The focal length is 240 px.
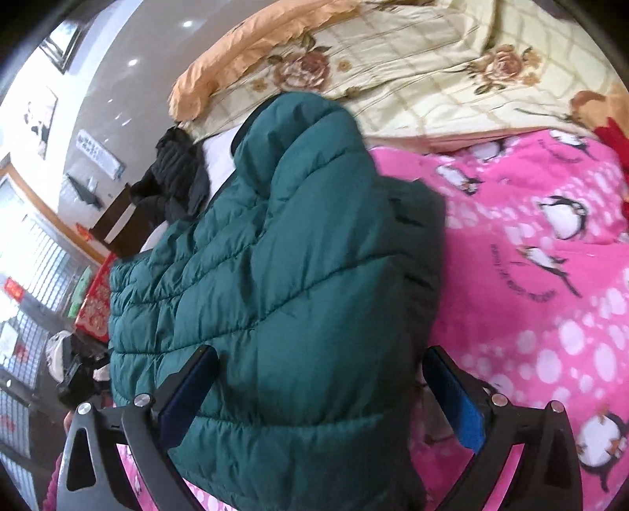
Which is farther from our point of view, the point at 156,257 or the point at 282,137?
the point at 156,257

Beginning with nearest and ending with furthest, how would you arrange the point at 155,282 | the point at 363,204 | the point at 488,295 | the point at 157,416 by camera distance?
the point at 157,416, the point at 363,204, the point at 488,295, the point at 155,282

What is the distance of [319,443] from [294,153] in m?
0.130

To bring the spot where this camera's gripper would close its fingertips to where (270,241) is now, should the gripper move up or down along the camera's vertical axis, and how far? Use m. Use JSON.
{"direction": "up", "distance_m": 0.053}

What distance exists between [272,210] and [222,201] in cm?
8.1

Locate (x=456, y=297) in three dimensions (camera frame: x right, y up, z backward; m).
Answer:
(0.080, -0.011, -0.123)

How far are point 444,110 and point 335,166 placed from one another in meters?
0.433

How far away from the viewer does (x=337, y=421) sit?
68mm

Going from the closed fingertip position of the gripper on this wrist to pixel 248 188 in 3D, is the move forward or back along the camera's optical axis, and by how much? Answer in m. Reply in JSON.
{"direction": "forward", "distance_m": 0.032}

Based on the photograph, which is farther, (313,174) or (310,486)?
(313,174)

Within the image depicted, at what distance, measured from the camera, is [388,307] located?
7.3cm

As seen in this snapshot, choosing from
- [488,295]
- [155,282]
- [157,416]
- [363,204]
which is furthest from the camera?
[155,282]

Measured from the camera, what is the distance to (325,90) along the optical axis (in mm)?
522

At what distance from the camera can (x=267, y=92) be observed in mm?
557

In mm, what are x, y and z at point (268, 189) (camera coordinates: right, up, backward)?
(-32, 58, -149)

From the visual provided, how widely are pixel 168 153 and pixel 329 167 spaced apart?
84.4 cm

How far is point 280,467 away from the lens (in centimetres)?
6.9

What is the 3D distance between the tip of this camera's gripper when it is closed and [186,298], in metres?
0.090

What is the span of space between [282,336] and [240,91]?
799 mm

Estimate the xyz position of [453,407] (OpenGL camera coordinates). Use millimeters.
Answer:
(51, -49, -72)

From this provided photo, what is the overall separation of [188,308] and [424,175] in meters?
0.211

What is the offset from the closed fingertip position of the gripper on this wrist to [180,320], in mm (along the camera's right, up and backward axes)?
(-90, 10, -9)

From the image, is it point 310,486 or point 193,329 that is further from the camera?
point 193,329

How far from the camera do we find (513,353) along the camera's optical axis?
0.322ft

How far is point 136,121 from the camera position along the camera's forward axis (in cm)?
84.2

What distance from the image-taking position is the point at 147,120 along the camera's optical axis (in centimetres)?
85.4

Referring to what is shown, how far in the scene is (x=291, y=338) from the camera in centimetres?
8.3
